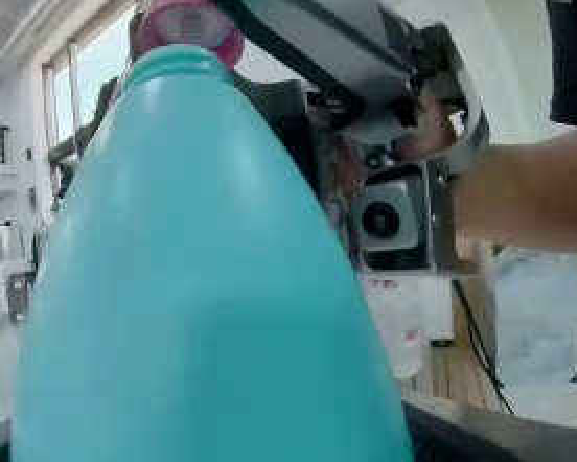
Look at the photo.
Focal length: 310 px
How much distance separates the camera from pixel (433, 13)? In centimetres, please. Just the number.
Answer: 200.6
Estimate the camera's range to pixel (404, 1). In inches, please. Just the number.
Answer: 81.1
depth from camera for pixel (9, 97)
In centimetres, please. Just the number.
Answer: 426.3
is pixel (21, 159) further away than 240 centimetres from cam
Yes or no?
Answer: yes
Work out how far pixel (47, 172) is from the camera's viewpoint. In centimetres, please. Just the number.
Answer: 422.4
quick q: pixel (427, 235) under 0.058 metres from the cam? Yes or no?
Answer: no
